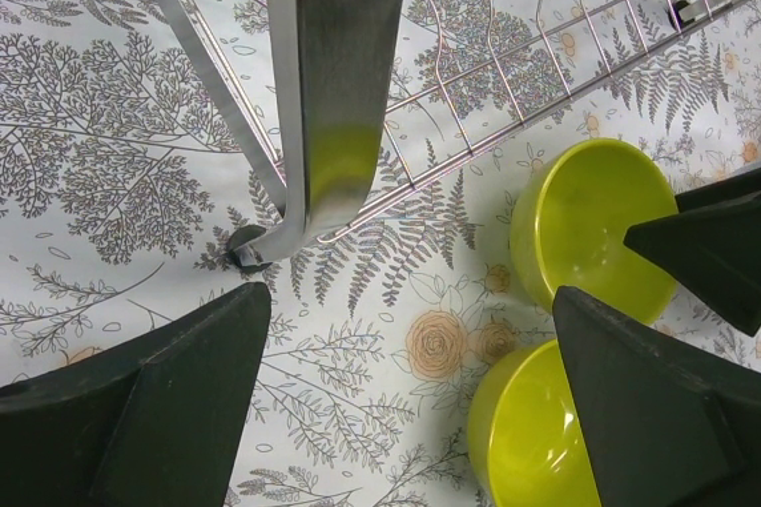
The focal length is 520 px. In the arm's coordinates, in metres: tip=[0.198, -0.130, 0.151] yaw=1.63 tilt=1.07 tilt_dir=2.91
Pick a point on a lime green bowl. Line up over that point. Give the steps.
Lime green bowl: at (604, 186)
Where the gripper would land: (289, 297)
Offset right in the image ~ 0.183 m
Offset up in the image ~ 0.070 m
Image right, in the arm's axes = (cos(yaw), sin(yaw)) = (cos(1.63), sin(1.63)) = (-0.059, 0.998)
Image up, in the arm's axes = (-sin(yaw), cos(yaw)) = (-0.998, -0.059)
Move = offset right * image right + offset up * image up = 0.183 * (-0.059, 0.998) + 0.070 * (-0.998, -0.059) = (-0.081, 0.179) m
Goal = tip + move = (0.198, -0.130) + (-0.081, 0.179) = (0.117, 0.049) m
Length of the move = sqrt((-0.081)**2 + 0.179**2) = 0.196 m
Lined up to begin with (within 0.02 m)? 0.196 >= 0.02, so no
